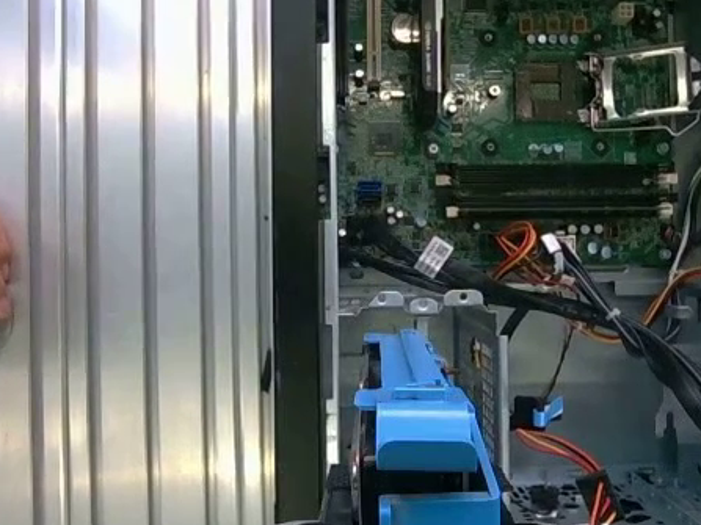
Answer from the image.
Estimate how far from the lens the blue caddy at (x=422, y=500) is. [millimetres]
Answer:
111 millimetres.
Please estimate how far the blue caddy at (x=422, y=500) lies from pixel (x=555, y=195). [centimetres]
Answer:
33.0 centimetres.
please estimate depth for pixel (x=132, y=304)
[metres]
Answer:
0.439 metres.
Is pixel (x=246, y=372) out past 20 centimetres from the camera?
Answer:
Yes.
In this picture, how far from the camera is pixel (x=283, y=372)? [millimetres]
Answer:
260 millimetres.
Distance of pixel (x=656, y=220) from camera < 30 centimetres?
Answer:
No.
